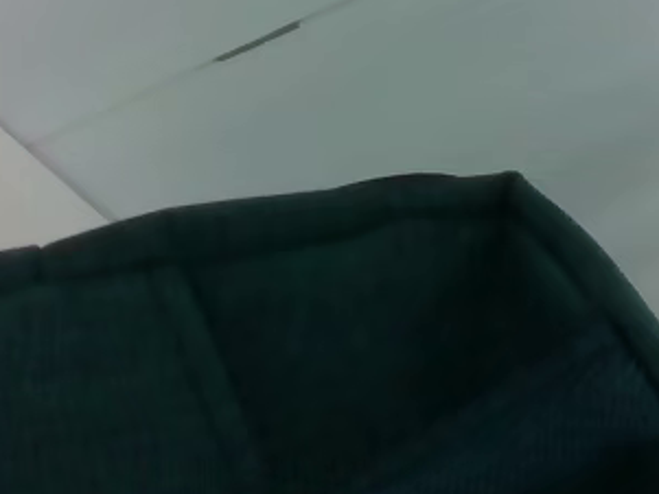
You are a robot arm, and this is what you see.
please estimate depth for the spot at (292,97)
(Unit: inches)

Seen from the camera, the spot at (292,97) lies at a depth of 27 in.

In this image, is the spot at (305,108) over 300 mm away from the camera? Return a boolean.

true

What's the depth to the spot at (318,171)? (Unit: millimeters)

In camera coordinates, the spot at (318,171) has a depth of 783 mm.

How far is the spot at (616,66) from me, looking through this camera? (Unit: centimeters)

The spot at (616,66) appears at a camera distance of 80 cm.

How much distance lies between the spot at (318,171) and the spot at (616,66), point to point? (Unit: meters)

The direct distance between the spot at (318,171) and the spot at (616,66) works out to 0.19 m.

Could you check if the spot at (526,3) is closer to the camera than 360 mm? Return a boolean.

false

